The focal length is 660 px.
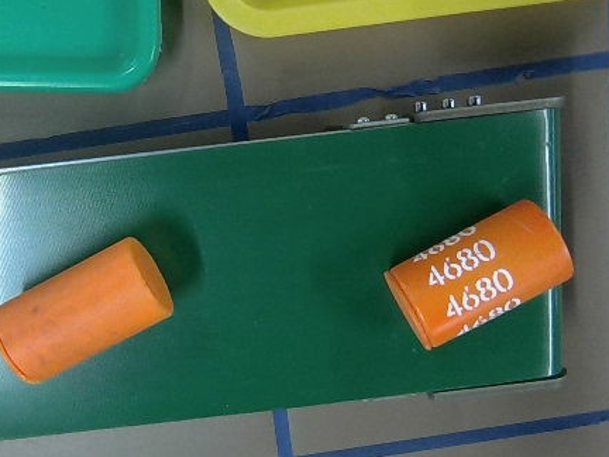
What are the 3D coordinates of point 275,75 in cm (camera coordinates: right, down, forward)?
(-1.8, -9.2, 40.3)

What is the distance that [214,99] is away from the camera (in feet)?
1.320

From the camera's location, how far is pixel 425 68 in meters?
0.412

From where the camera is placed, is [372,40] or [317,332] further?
[372,40]

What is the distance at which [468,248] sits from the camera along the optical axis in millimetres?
343

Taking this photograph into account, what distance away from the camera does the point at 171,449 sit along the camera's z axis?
439 millimetres

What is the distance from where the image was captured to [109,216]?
0.340 metres

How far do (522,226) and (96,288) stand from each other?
0.718 ft

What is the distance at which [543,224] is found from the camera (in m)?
0.345

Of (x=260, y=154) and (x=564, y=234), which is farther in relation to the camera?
(x=564, y=234)

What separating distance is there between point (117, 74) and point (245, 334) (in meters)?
0.164

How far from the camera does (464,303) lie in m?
0.339

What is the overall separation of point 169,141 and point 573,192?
0.847ft

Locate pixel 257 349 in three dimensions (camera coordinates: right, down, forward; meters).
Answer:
(-0.026, 0.067, 0.359)

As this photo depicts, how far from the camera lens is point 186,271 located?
34.9 centimetres

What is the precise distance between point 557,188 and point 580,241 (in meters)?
0.097

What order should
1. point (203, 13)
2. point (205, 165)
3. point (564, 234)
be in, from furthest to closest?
1. point (564, 234)
2. point (203, 13)
3. point (205, 165)

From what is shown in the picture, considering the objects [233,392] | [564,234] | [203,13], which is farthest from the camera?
[564,234]

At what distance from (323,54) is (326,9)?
3.7 cm

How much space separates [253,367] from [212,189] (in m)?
0.101

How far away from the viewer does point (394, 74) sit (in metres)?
0.411

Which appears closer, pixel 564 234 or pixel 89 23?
pixel 89 23

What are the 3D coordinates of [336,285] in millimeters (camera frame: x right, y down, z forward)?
(17, 31, 357)
